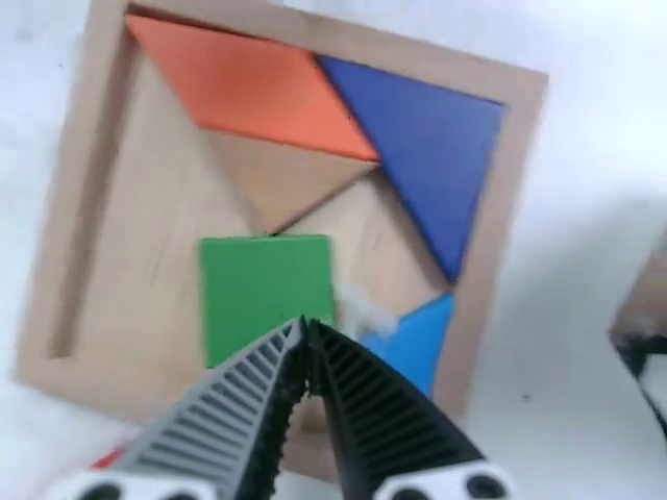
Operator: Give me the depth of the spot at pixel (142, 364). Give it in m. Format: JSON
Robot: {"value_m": 0.14}
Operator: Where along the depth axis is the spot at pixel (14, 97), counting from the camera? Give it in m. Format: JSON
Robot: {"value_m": 0.14}
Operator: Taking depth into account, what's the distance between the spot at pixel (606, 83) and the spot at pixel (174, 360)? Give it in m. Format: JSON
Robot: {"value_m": 0.14}
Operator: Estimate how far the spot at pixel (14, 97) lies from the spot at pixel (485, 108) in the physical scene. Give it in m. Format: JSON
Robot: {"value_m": 0.13}
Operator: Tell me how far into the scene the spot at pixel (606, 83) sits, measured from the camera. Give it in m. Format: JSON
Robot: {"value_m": 0.12}
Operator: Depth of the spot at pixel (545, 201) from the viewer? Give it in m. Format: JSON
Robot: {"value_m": 0.12}
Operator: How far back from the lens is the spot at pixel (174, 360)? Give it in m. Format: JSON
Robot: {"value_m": 0.13}
